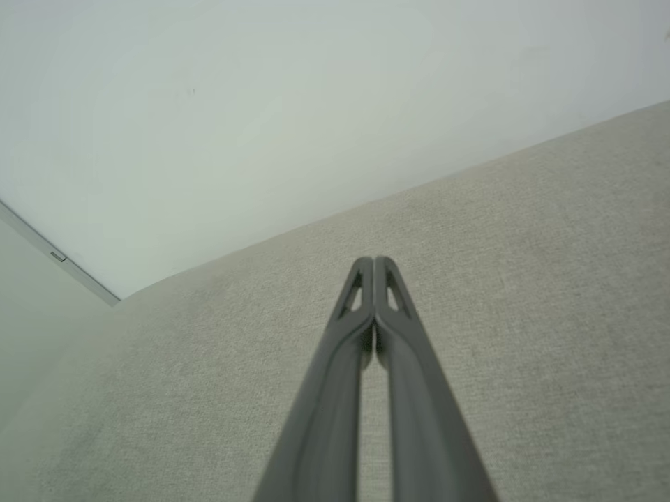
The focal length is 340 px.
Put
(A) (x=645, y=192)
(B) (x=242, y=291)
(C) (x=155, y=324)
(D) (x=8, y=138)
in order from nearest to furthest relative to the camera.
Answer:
(A) (x=645, y=192), (B) (x=242, y=291), (C) (x=155, y=324), (D) (x=8, y=138)

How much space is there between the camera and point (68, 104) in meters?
0.72

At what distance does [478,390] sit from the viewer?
0.21 meters

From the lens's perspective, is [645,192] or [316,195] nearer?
[645,192]

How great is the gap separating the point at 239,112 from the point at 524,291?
0.59 metres

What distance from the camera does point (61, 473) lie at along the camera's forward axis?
36.1 cm

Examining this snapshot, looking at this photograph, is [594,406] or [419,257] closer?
[594,406]

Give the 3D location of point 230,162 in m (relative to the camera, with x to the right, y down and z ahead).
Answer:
(-0.213, -0.183, 0.721)

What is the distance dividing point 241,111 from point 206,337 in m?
0.43

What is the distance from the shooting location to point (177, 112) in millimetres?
678

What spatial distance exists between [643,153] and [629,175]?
45 mm

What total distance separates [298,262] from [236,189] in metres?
0.39

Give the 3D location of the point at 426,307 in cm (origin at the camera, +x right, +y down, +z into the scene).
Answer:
(7.5, 4.7, 27.7)

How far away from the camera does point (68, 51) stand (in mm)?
648

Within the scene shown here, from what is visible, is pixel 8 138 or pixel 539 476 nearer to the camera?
pixel 539 476

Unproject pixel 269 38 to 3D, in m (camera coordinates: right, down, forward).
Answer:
(-0.107, -0.350, 0.564)

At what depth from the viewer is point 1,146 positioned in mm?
817

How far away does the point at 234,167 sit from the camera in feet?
2.39

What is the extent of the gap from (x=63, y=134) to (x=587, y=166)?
96.1 centimetres

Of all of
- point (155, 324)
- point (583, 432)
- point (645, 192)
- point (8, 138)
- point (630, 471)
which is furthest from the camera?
point (8, 138)

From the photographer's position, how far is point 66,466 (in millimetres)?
366

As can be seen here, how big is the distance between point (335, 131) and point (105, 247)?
0.74 metres

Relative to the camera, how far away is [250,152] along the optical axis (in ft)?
2.29
